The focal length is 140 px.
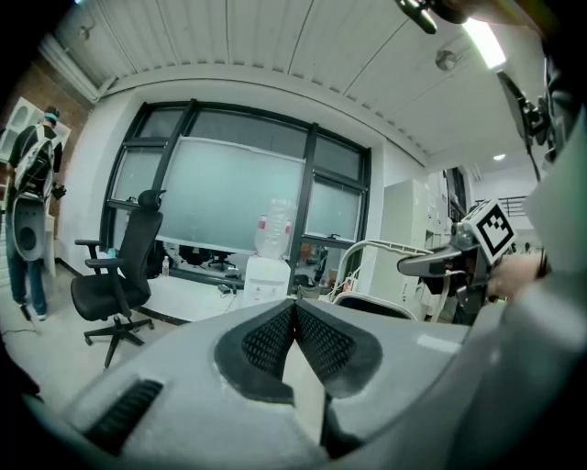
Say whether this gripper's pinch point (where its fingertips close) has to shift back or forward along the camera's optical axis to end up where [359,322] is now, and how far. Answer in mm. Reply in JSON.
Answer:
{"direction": "back", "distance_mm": 50}

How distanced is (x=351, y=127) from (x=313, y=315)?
218.5 centimetres

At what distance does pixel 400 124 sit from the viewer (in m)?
1.431

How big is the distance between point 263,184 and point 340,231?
1138 millimetres

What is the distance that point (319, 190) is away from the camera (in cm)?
166.4

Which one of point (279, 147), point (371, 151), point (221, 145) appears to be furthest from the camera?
point (371, 151)

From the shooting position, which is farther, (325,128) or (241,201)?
(325,128)

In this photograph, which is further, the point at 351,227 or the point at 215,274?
the point at 351,227

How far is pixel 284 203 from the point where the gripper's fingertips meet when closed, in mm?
885

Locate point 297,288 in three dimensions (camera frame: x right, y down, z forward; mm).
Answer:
(43, 664, 1550)

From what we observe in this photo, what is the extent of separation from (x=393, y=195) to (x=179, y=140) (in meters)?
2.678

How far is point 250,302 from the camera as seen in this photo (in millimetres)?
892

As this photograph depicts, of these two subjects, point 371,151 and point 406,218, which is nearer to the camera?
point 406,218

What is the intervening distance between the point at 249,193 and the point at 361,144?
1.830m

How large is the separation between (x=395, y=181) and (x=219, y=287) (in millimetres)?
2551

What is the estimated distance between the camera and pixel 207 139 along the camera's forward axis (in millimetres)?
1330

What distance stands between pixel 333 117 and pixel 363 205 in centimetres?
124.0

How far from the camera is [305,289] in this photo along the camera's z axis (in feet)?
4.817

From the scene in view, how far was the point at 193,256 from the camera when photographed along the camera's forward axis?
144.0 centimetres

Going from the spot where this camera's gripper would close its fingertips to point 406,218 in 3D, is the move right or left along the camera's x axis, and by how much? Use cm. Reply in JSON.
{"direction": "right", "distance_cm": 116.3}

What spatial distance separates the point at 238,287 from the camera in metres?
1.422

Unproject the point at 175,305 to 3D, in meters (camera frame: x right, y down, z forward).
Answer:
(-1.120, 0.694, 0.981)

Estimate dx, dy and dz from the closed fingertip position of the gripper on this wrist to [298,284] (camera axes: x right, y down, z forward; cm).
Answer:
(5.3, 64.7, 168.2)

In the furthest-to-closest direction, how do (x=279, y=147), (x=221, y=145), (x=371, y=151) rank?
(x=371, y=151)
(x=279, y=147)
(x=221, y=145)

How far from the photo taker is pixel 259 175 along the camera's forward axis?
59.66 inches

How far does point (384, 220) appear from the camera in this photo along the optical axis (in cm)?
149.5

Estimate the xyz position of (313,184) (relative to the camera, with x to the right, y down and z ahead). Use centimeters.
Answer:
(23.5, -57.7, 163.0)
